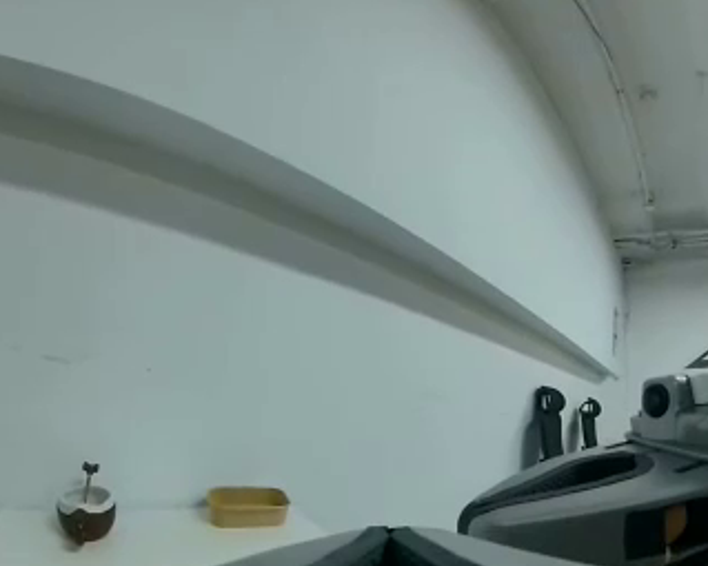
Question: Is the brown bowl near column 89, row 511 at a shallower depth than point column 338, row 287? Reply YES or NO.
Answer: YES

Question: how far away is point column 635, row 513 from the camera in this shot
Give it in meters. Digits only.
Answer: 0.07

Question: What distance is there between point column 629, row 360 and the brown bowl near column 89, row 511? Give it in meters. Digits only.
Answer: 5.22

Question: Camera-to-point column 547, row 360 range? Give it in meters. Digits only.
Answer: 2.01

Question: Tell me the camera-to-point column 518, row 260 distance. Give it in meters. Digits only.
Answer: 1.47

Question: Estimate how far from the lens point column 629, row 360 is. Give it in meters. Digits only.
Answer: 3.55

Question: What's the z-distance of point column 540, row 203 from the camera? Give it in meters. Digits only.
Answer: 1.78

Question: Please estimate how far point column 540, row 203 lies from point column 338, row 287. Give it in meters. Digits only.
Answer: 1.44

